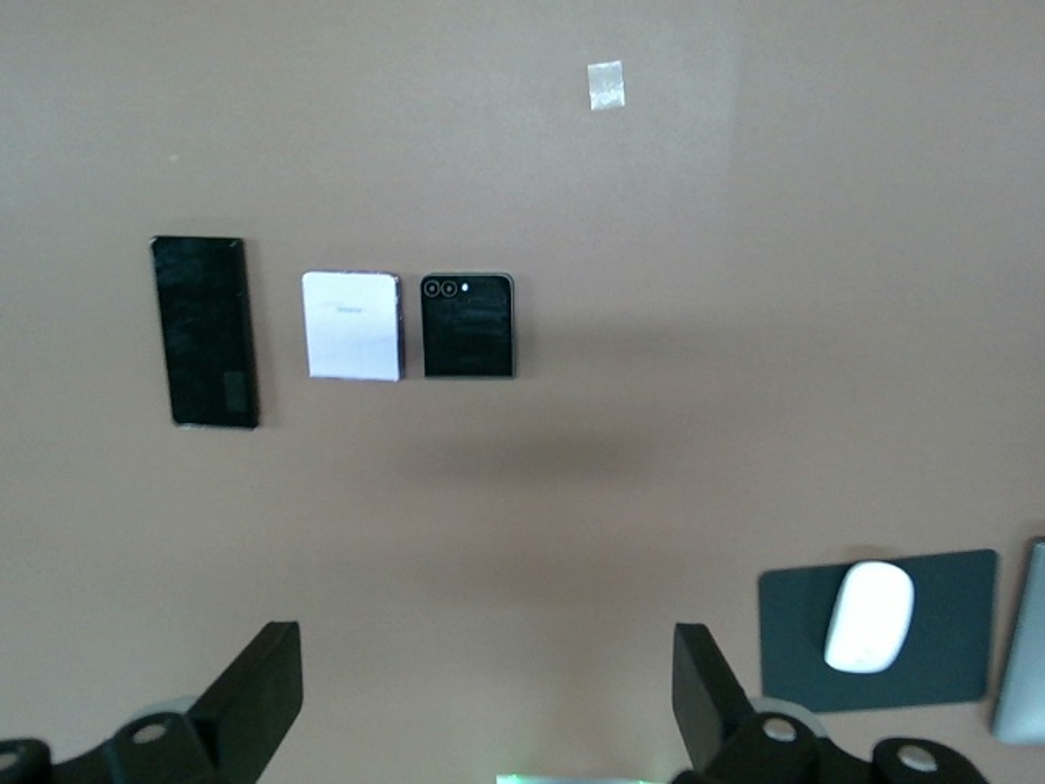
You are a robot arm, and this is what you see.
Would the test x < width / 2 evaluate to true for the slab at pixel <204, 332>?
yes

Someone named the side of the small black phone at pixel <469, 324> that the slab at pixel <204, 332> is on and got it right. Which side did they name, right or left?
left

